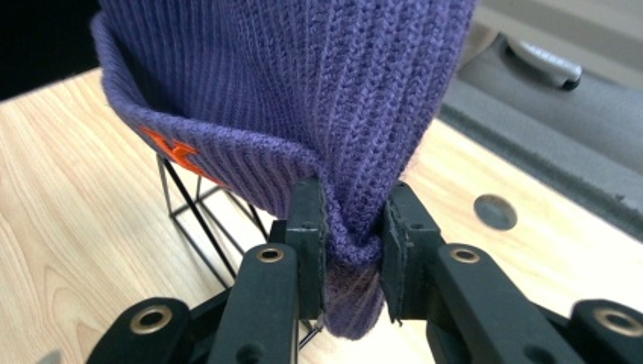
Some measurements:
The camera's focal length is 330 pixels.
> Is the distance from the camera to the spot at (370, 56) greater than the distance to the spot at (484, 156)? Write 1 for yes and 0 for no.
0
> If I'm looking through this camera, how far away is the spot at (109, 231)? In centimeters, please.
33.8
> the depth at the spot at (17, 294)? In centimeters, please.
29.5
